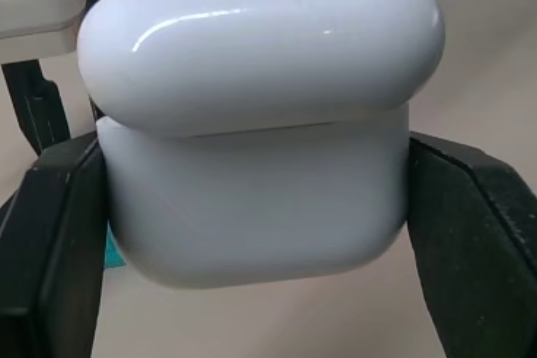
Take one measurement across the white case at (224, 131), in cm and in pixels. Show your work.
Actual span ≈ 4.8 cm
Opposite edges: (100, 142), (408, 115)
Apparent span = sqrt((408 - 100)^2 + (142 - 115)^2) = 309 px
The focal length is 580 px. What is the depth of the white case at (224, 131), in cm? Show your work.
Distance from the camera = focal length * actual span / apparent span = 580 * 4.8 / 309 = 9.0 cm
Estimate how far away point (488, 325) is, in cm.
6.8
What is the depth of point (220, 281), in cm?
9.2
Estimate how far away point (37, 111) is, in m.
0.259
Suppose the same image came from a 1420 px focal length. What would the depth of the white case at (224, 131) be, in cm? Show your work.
Distance from the camera = focal length * actual span / apparent span = 1420 * 4.8 / 309 = 22.1 cm
